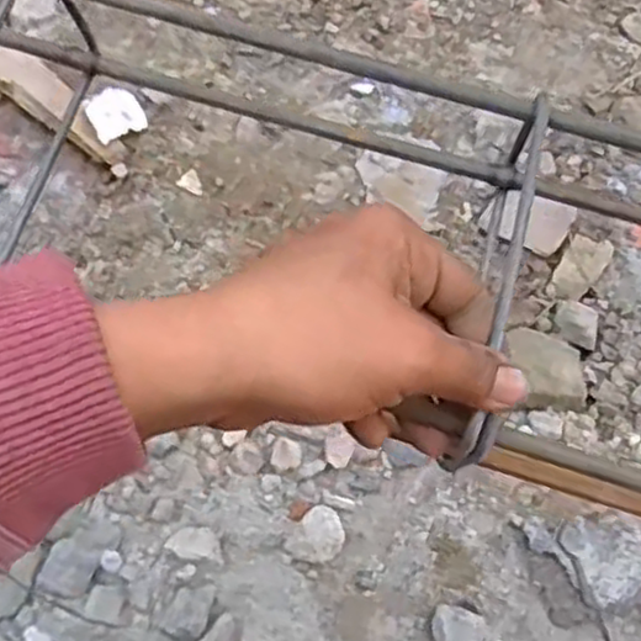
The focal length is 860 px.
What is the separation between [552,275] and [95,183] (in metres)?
0.331

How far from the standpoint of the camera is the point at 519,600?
1.683 feet

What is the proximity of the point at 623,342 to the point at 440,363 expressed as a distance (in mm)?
354

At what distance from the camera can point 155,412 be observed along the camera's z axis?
244 millimetres

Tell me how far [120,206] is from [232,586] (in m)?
0.276

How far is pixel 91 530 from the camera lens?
1.787 feet

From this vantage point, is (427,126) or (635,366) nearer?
(635,366)

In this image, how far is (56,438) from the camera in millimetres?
227

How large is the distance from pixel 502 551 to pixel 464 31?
1.255 ft

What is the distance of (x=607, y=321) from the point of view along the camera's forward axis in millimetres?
573

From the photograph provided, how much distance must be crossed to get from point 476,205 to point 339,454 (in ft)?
0.675

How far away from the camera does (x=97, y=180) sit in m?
0.630

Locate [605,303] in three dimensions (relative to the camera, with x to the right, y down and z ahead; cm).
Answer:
(19.5, -1.1, 57.7)

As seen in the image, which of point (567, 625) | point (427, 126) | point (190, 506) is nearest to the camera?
point (567, 625)

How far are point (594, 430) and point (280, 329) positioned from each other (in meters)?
0.366

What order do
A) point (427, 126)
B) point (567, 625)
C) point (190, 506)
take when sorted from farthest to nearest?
point (427, 126) → point (190, 506) → point (567, 625)

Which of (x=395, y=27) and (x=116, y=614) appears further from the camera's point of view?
(x=395, y=27)

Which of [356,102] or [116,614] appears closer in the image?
[116,614]

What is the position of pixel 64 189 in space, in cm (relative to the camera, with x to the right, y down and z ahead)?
(-18.1, -9.3, 62.6)

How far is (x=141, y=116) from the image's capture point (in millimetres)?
648

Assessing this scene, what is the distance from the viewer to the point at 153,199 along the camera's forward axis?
626mm

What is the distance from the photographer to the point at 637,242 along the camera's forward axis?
59.1 centimetres

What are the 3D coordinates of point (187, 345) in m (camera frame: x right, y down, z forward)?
(-0.036, 0.007, 0.236)
